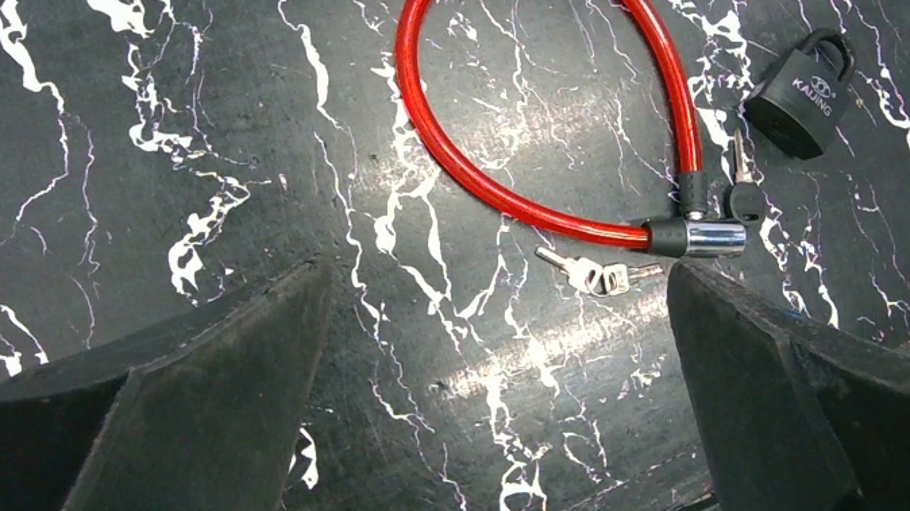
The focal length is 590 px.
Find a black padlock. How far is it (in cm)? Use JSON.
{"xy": [797, 104], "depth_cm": 35.8}
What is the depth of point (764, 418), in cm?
9.3
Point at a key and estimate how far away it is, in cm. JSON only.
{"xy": [745, 208], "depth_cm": 37.0}
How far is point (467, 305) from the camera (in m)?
0.335
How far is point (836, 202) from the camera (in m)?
0.388
